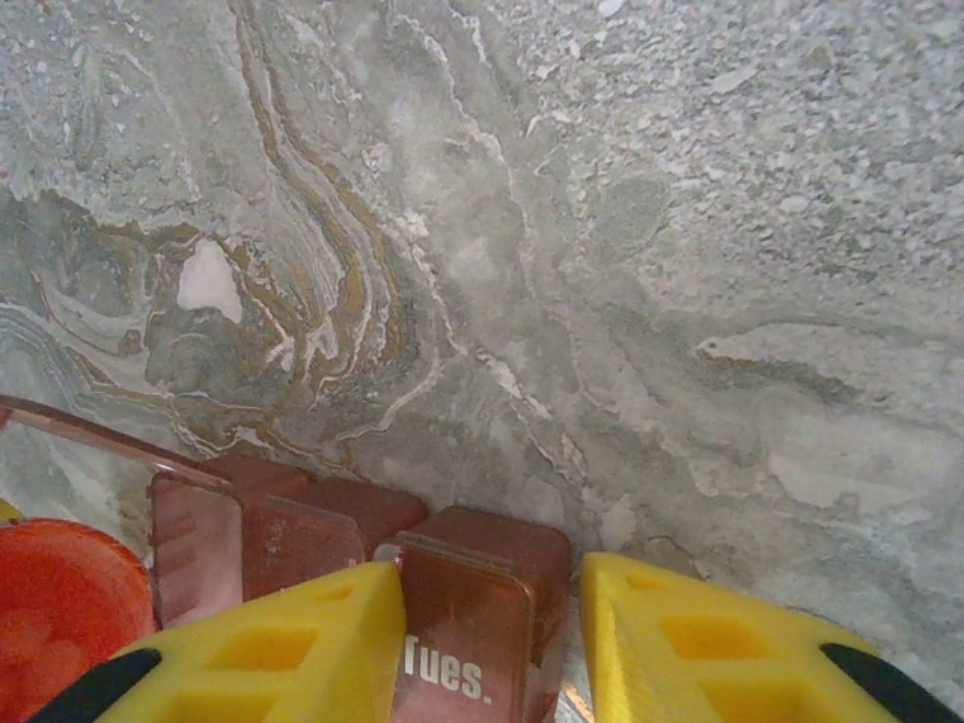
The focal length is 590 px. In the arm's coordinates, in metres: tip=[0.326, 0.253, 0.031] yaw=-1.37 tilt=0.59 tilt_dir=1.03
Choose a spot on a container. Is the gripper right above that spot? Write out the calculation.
Container: at (484, 573)
Spot straight below the gripper: (490, 584)
Gap right in the image ≈ 0.001 m
Gap up in the image ≈ 0.004 m
Image right, in the arm's axes = (cos(yaw), sin(yaw)) = (cos(-1.37), sin(-1.37)) = (0.199, -0.980)
Image up, in the arm's axes = (-sin(yaw), cos(yaw)) = (0.980, 0.199)
Move = gap right · image right + gap up · image up = 0.001 · (0.199, -0.980) + 0.004 · (0.980, 0.199) = (0.004, 0.000) m
Target = tip + move = (0.326, 0.253) + (0.004, 0.000) = (0.330, 0.253) m
Distance to move = √(0.004² + 0.000²) = 0.004 m
Lined up (within 0.02 m)? 0.004 < 0.02, so yes
